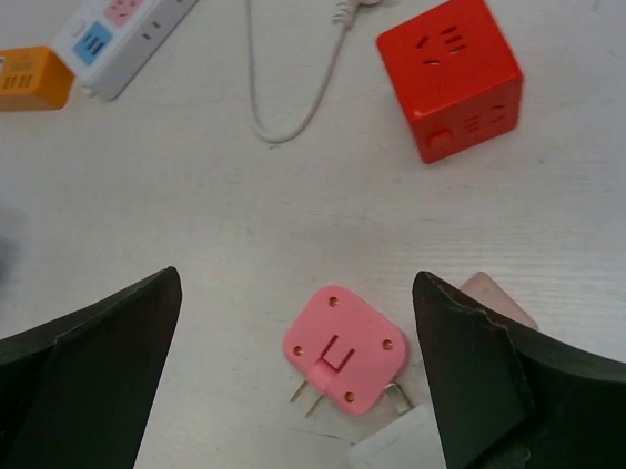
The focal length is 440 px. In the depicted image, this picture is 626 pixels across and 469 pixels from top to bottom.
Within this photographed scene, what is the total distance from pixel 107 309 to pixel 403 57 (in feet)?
0.632

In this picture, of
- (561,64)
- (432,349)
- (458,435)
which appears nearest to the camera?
(458,435)

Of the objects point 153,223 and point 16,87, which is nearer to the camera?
point 153,223

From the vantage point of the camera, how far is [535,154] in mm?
248

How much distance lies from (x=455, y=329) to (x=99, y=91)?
1.243 ft

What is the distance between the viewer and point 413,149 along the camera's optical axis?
27.5cm

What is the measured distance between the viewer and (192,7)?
1.247ft

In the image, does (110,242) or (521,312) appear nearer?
(521,312)

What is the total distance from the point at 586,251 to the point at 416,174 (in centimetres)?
10.2

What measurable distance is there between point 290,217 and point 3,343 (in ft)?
0.721

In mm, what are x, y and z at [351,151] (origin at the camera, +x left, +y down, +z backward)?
(-26, -56, -291)

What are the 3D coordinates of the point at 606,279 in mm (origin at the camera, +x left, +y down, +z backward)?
(-151, 23, -221)

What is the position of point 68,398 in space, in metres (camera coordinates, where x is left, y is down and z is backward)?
(0.047, 0.032, -0.083)

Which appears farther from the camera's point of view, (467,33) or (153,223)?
(153,223)

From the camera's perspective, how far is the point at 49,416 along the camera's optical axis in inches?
3.04

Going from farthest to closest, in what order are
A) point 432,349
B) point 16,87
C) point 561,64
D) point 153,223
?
point 16,87
point 153,223
point 561,64
point 432,349

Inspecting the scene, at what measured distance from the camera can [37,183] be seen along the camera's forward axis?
40.4cm

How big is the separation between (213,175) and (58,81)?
207 mm

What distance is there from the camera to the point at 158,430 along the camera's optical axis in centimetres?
29.7

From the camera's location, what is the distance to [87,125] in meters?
0.397

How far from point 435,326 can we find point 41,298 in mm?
362

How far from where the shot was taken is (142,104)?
1.232 feet

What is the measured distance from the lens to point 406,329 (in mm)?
252
